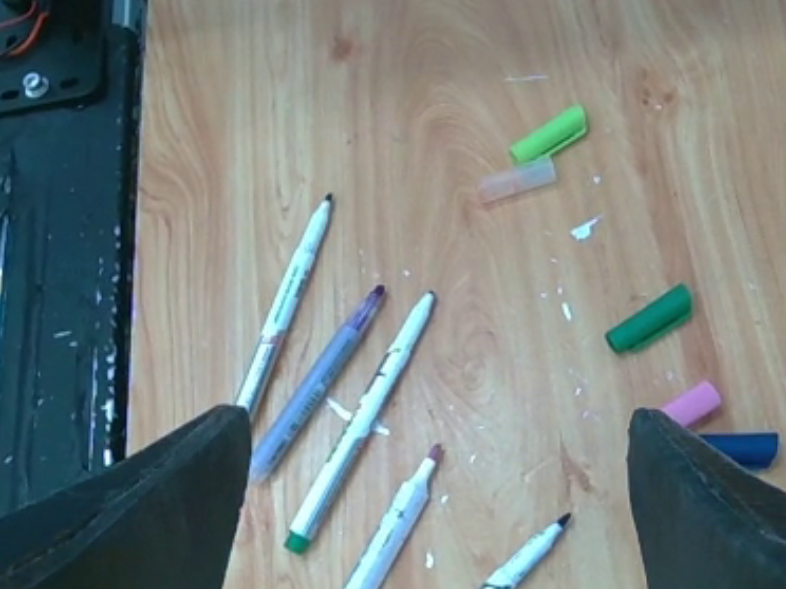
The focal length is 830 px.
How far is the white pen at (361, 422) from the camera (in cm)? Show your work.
Real size ≈ 12.9 cm
Opposite edges: (291, 550), (432, 293)
Size in pixels = √((432 − 291)² + (550 − 293)²) = 293 px
Depth = focal length × real size ÷ size in pixels = 830 × 12.9 ÷ 293 = 36.5 cm
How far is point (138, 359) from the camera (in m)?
0.396
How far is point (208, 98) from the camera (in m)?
0.450
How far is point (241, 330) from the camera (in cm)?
39.5
